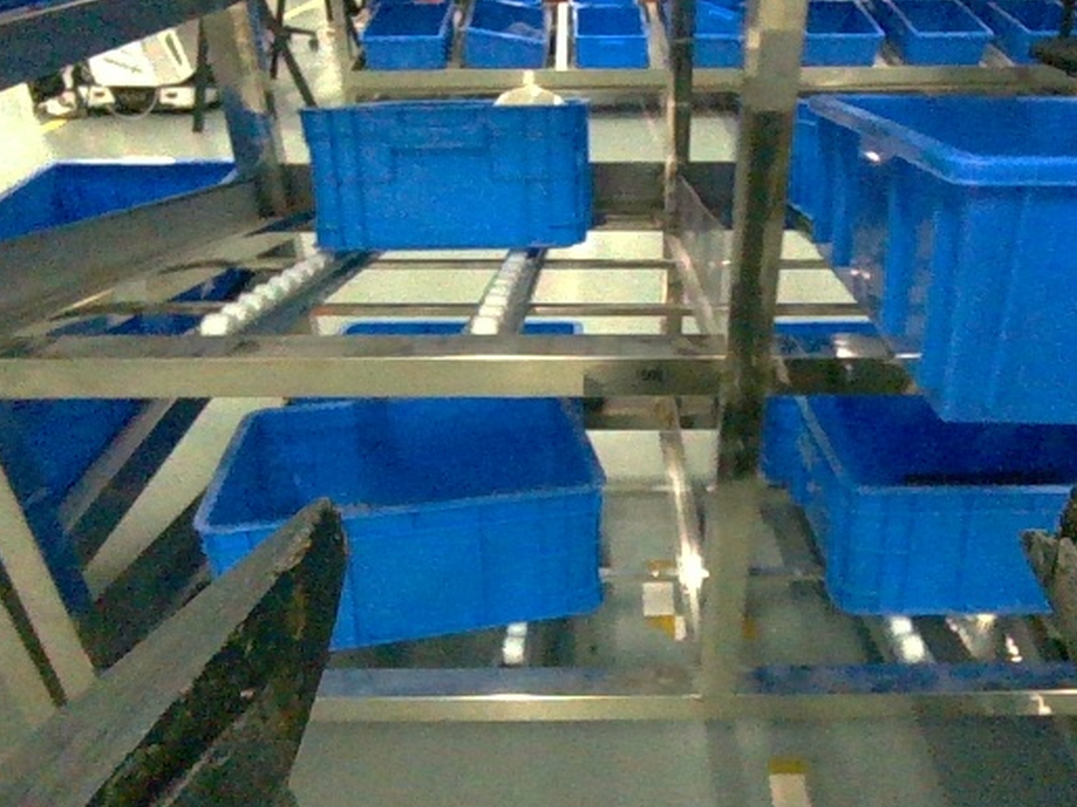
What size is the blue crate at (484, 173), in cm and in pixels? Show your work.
Real size ~ 31.1 cm
Edges: (315, 177), (589, 172)
Size in pixels = sqrt((589 - 315)**2 + (177 - 172)**2) = 274 px
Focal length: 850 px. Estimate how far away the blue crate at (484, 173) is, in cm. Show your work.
Depth = focal length * real size / size in pixels = 850 * 31.1 / 274 = 96.5 cm
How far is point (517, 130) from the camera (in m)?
0.939
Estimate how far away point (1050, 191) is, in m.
0.482
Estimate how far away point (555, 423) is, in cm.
119.3
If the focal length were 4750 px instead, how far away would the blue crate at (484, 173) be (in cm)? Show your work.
Depth = focal length * real size / size in pixels = 4750 * 31.1 / 274 = 539.1 cm
